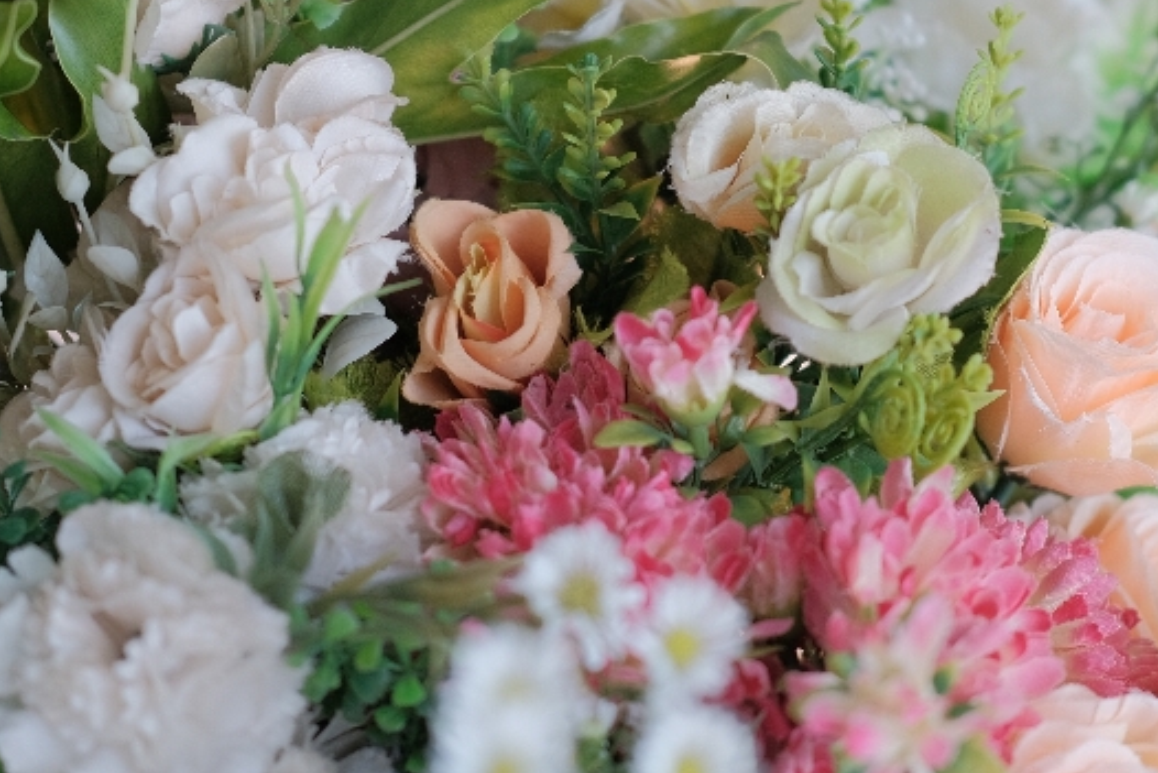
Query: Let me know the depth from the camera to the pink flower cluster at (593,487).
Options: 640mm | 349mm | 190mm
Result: 349mm
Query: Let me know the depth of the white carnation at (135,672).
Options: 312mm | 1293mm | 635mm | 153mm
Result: 312mm
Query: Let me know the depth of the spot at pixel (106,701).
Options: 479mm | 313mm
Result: 313mm
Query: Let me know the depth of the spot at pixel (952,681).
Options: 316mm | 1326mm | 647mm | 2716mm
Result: 316mm
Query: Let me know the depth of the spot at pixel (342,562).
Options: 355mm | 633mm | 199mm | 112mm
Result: 355mm
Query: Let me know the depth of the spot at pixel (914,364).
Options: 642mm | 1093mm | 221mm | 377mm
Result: 377mm
